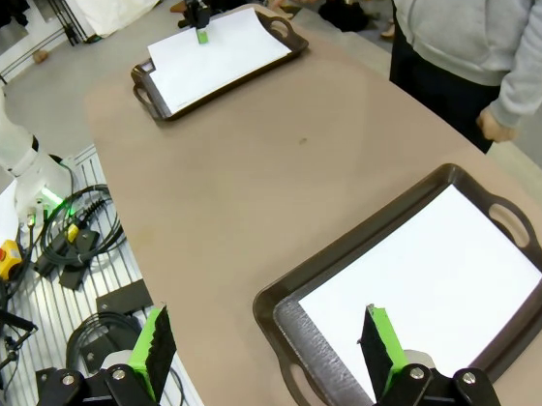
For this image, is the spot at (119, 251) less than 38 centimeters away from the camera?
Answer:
No.
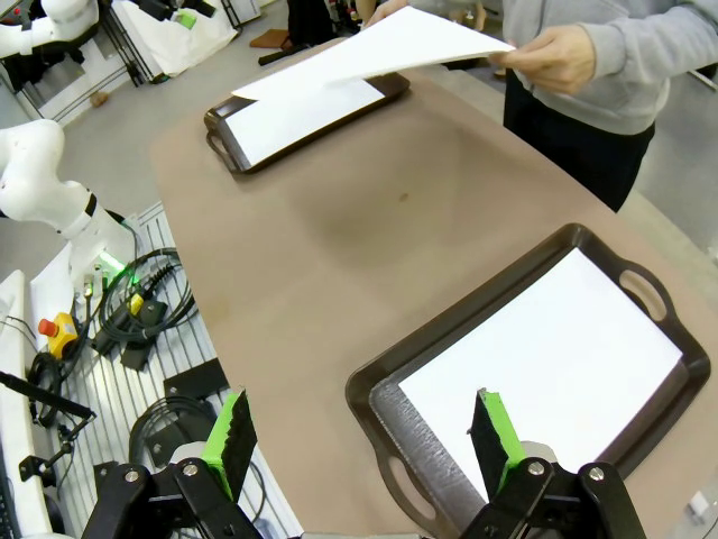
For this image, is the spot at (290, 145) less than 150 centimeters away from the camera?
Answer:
Yes.
